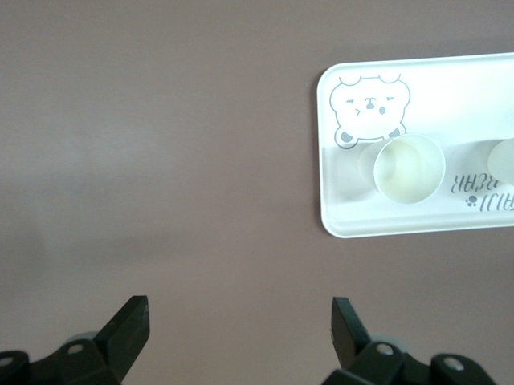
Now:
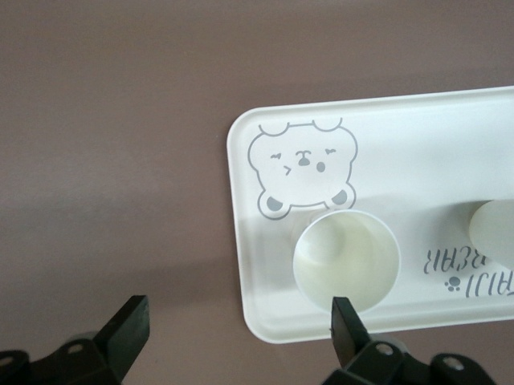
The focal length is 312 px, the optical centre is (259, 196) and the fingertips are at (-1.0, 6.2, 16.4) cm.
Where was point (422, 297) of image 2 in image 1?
[447, 210]
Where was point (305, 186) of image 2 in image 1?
[370, 124]
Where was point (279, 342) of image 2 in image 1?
[345, 237]
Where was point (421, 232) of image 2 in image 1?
[451, 161]
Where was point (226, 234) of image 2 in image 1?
[310, 159]
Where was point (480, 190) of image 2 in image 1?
[499, 131]
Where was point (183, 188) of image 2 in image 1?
[280, 123]
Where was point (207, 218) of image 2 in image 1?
[297, 146]
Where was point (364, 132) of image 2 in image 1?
[416, 85]
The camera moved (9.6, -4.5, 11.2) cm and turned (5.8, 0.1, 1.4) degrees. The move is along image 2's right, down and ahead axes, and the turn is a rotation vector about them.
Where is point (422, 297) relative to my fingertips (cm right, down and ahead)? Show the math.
Same point in image 1: (447, 210)
Lens distortion: small
Without the rotation = (447, 210) rotated by (-5.8, -0.1, -1.4) degrees = (449, 237)
Parallax in y = 237 - 297 = -60 px
Pixels from centre = 237 - 196 = 41 px
Depth = (focal length * move down - pixels from centre * move ahead) / parallax = (312 * (-4.5) - 41 * 11.2) / (-60) = (-1404 - 459.2) / (-60) = -1863.2 / (-60) = 31.1 cm
Right of the camera ≈ 16.4 cm
Down from the camera ≈ 10.2 cm
From the fingertips = (right, down, depth) - fingertips = (16.4, 10.2, 31.1) - (-1.0, 6.2, 16.4) = (17.4, 4.0, 14.7) cm
Is that point where the fingertips would close? no
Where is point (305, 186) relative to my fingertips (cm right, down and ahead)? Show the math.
Same point in image 1: (370, 124)
Lens distortion: small
Without the rotation = (370, 124) rotated by (-5.8, -0.1, -1.4) degrees = (366, 154)
Parallax in x = 366 - 305 = 61 px
Pixels from centre = 366 - 259 = 107 px
Depth = (focal length * move right - pixels from centre * move ahead) / parallax = (312 * 9.6 - 107 * 11.2) / 61 = (2995.2 - 1198.4) / 61 = 1796.8 / 61 = 29.5 cm
Right of the camera = (x - centre x) * depth / focal length = (305 - 259) * 29.5 / 312 = 4.3 cm
Down from the camera = (y - centre y) * depth / focal length = (186 - 196) * 29.5 / 312 = -0.9 cm
From the fingertips = (right, down, depth) - fingertips = (4.3, -0.9, 29.5) - (-1.0, 6.2, 16.4) = (5.3, -7.1, 13.1) cm
Is that point where the fingertips would close? no
